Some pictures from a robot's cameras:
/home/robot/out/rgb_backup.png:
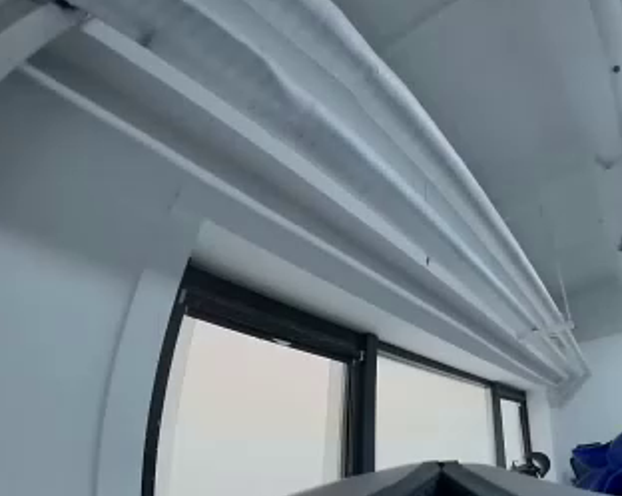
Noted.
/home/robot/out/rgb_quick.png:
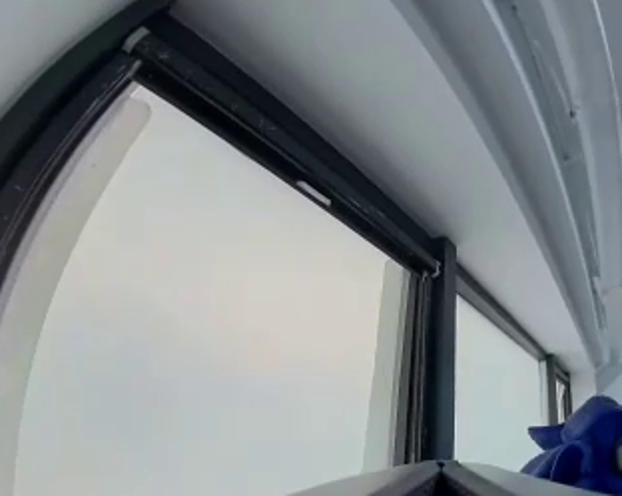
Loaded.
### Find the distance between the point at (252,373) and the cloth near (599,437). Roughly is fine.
0.5 m

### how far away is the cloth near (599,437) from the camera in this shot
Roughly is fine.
0.1 m

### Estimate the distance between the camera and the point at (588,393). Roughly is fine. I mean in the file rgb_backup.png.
2.4 m

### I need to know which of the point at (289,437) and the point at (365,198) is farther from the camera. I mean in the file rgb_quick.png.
the point at (365,198)

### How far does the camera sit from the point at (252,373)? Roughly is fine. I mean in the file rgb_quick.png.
0.5 m

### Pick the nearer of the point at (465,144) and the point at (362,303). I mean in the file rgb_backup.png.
the point at (362,303)

